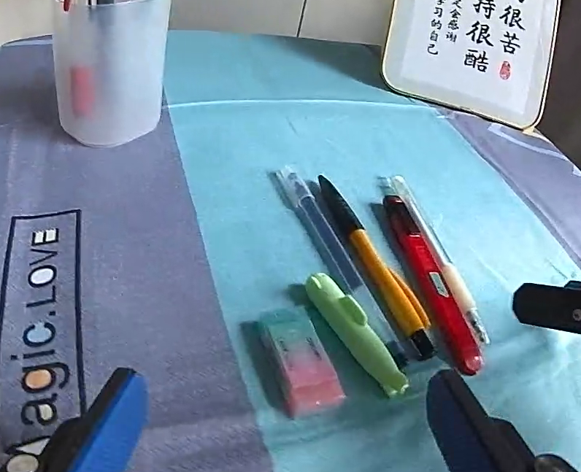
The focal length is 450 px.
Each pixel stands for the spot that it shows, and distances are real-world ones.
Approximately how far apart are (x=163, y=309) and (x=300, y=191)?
0.372 ft

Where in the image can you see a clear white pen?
[436,249]

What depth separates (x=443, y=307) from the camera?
8.38 inches

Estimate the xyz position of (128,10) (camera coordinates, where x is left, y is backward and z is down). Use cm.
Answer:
(8.9, -21.4, -12.5)

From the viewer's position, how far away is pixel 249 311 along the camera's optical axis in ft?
0.643

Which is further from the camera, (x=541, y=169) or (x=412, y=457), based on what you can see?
(x=541, y=169)

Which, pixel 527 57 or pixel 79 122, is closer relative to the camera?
pixel 79 122

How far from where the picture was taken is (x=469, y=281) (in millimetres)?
240

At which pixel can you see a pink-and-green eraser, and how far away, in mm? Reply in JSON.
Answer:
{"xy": [302, 361], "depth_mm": 169}

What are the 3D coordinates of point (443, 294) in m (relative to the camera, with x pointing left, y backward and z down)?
(-0.078, -0.218, 0.029)

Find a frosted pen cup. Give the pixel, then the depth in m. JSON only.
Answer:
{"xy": [112, 71], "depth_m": 0.237}

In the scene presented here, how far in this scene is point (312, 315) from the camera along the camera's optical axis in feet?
0.660

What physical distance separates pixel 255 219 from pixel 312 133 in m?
0.112

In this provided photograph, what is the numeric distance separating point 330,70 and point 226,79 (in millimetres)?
117

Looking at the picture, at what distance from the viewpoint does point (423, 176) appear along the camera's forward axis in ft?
1.035

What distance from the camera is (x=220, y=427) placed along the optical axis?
0.495 ft

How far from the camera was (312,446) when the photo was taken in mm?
153

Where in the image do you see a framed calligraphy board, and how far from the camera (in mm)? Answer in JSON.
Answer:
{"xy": [474, 8], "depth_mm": 395}

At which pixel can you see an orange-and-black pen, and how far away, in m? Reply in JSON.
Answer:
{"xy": [379, 266], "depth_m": 0.223}

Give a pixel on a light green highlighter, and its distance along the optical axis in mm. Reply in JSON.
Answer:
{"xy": [355, 332], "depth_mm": 184}

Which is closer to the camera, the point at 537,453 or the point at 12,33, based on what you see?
the point at 537,453

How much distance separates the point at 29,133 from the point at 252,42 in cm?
27.1

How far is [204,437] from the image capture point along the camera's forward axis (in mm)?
147
